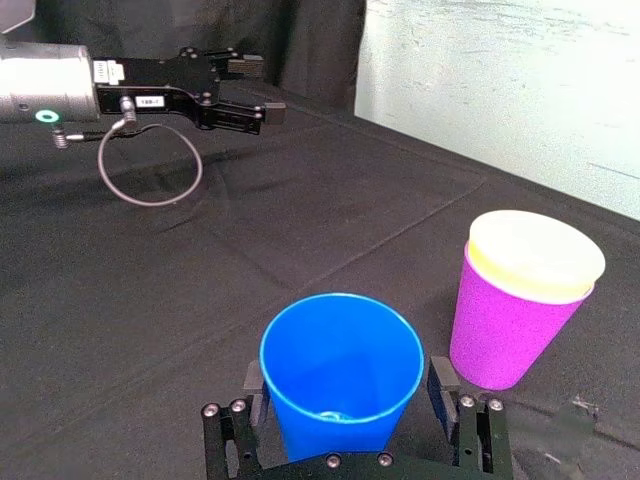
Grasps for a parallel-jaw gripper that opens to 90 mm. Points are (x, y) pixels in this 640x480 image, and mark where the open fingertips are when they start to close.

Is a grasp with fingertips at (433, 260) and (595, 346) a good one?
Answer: Yes

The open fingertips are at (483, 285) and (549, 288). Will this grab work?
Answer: No

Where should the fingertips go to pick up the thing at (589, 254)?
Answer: [[442, 258], [602, 320]]

